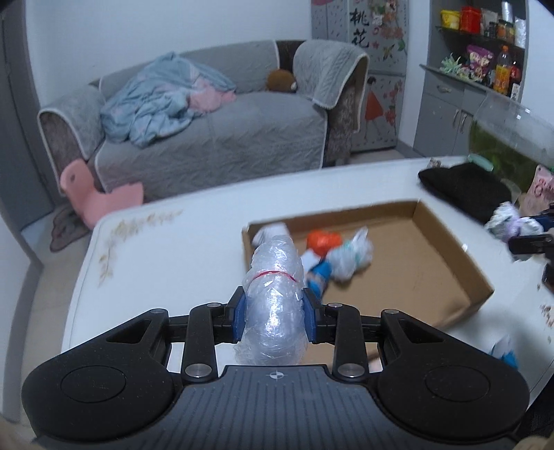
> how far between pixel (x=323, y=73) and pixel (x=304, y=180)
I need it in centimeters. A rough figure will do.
Around 85 cm.
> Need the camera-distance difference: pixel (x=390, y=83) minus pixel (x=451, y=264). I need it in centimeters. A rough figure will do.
Approximately 103 cm.
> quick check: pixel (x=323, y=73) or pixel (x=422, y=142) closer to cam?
Pretty sure it's pixel (x=323, y=73).
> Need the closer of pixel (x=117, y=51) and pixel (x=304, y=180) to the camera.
Pixel (x=304, y=180), by the look of it.
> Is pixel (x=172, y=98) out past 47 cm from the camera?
Yes.
